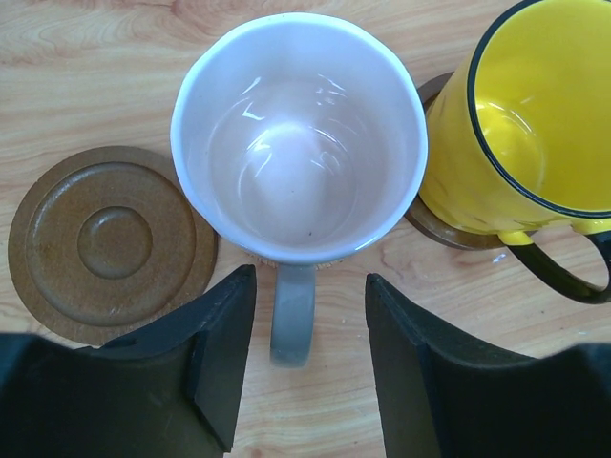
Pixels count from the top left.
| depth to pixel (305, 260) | 0.12 meters. |
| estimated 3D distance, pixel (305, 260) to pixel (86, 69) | 0.20 meters. |
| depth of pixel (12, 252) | 0.20 meters. |
